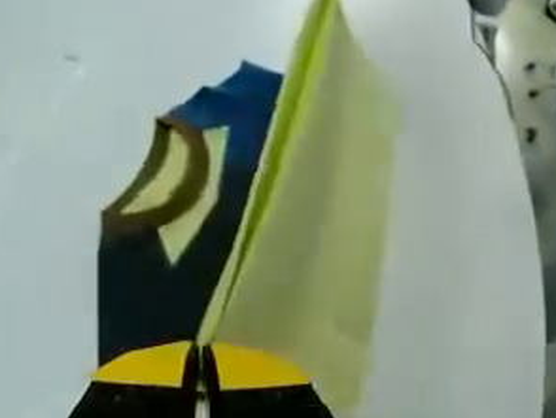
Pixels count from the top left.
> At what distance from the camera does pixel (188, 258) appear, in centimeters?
Approximately 31.5 centimeters.
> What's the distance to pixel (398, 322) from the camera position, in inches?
12.4 inches from the camera.
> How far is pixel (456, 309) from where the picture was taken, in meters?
0.328 meters from the camera.
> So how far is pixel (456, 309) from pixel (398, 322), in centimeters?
Straight line: 6.2 centimeters.
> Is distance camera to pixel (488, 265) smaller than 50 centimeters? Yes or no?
Yes.
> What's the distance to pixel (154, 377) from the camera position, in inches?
It's about 3.4 inches away.
